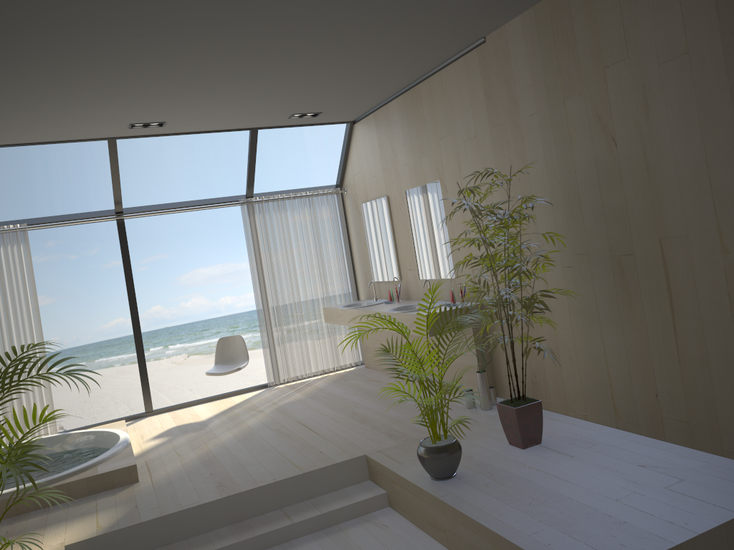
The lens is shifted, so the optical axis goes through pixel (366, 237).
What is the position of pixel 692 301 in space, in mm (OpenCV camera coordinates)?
(1717, 339, 3352)

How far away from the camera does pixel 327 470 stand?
4119 mm

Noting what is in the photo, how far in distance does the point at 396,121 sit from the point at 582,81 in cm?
247

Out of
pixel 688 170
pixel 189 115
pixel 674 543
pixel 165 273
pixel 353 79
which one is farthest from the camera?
pixel 165 273

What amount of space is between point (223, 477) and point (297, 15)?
2992mm

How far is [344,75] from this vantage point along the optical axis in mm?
5081

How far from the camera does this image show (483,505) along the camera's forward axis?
318 cm

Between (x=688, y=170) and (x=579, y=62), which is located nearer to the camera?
(x=688, y=170)

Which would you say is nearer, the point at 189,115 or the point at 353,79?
the point at 353,79

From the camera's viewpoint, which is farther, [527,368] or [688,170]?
[527,368]

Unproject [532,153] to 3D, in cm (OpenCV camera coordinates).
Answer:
(114, -57, 434)

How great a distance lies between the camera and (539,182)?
14.2 ft

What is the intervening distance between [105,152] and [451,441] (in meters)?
14.8

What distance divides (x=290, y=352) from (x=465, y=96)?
3559 millimetres

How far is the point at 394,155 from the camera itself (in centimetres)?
620

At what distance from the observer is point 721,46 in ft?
9.88

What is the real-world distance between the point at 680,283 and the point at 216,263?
14618 millimetres

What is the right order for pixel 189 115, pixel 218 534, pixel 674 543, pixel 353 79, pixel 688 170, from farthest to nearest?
1. pixel 189 115
2. pixel 353 79
3. pixel 218 534
4. pixel 688 170
5. pixel 674 543

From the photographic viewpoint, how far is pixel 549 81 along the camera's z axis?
4.10 m

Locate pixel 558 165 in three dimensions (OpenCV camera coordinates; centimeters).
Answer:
(125, -47, 413)

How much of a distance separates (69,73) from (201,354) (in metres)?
13.5

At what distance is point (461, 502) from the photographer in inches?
128

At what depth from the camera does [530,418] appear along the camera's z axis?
387 centimetres
